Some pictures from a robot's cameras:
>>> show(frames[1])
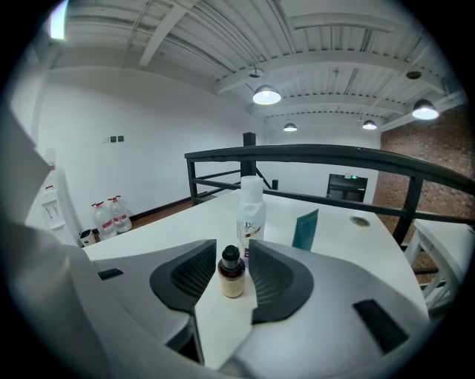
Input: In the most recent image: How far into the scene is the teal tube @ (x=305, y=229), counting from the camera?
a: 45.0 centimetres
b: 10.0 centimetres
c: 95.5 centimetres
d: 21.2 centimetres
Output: b
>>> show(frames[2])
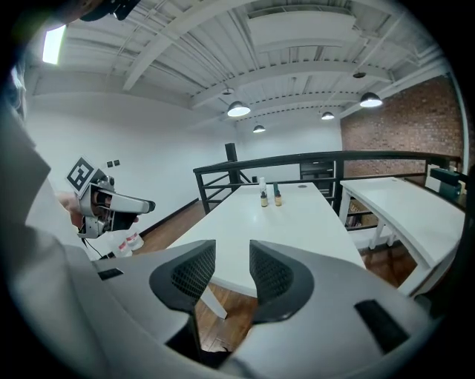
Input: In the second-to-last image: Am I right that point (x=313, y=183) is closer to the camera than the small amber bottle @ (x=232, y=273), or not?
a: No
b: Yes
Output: a
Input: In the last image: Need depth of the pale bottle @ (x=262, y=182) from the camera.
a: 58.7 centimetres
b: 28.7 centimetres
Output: a
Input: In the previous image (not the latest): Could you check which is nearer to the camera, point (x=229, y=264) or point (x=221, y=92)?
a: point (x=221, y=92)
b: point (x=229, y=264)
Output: b
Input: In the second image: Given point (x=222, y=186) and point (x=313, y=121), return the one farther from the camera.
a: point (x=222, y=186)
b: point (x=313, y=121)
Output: b
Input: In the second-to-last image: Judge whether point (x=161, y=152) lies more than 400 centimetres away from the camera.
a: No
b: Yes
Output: a
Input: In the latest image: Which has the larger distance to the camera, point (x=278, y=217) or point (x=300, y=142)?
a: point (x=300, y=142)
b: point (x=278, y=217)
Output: a
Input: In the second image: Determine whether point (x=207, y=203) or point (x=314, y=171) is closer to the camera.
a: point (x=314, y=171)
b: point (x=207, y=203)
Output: b
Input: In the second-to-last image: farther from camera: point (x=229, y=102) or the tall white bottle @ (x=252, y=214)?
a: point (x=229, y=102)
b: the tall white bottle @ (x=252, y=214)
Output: a
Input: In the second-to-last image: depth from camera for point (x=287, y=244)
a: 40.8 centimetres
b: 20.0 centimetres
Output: b
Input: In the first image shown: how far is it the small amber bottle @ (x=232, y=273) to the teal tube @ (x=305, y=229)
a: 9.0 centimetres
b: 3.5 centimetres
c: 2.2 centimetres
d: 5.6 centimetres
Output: a
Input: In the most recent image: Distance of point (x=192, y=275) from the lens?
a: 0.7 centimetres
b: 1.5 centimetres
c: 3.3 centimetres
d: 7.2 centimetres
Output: d
